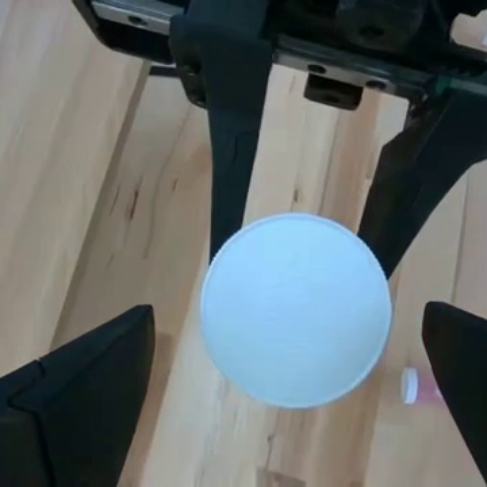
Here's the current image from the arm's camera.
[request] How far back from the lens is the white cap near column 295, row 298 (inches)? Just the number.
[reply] 3.7
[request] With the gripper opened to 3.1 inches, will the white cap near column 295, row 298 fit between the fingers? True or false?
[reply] True.
